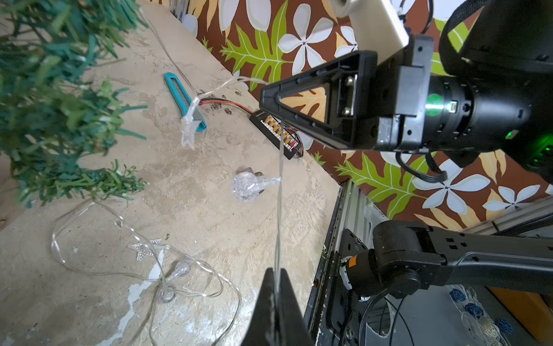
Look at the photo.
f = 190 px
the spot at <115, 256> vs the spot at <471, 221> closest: The spot at <115, 256>
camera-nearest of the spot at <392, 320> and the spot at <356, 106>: The spot at <356, 106>
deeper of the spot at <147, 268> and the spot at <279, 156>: The spot at <279, 156>
